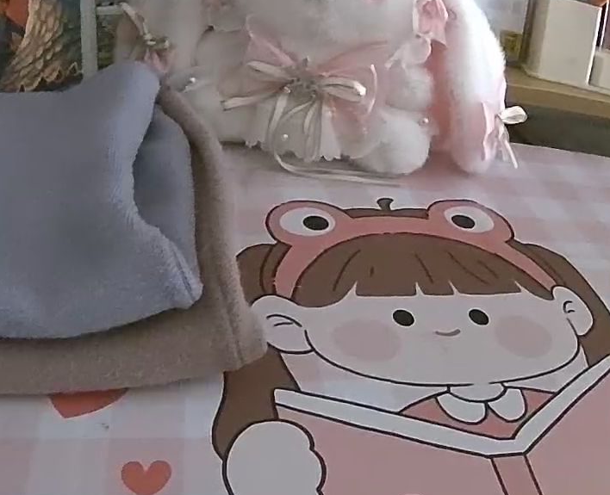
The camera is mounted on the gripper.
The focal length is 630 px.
farther object (the cartoon girl at column 429, row 328 | the red heart at column 147, row 479): The cartoon girl.
farther object (point column 152, row 417 | point column 382, row 131): Point column 382, row 131.
farther object (point column 405, row 31 | point column 297, row 405): Point column 405, row 31.
farther object (point column 138, row 275 | point column 197, row 31): Point column 197, row 31.
range the red heart at column 147, row 479 to point column 138, row 275: 67 millimeters.
lens-to-point column 299, row 108 distance: 371 millimeters.
straight-line distance point column 152, row 417 to the cartoon girl at column 429, row 328: 125 millimeters.
